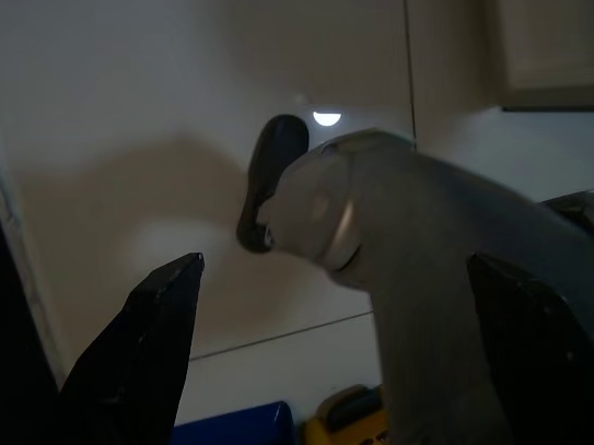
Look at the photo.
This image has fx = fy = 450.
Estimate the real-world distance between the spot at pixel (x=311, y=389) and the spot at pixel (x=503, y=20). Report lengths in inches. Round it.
24 in
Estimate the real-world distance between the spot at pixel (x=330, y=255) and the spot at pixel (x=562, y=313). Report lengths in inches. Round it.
7 in
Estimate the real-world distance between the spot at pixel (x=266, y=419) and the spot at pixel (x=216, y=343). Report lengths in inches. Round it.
7 in
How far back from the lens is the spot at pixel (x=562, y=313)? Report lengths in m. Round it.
0.08 m
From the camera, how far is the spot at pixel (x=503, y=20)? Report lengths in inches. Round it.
23 in
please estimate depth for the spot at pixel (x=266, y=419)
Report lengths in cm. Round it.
71 cm
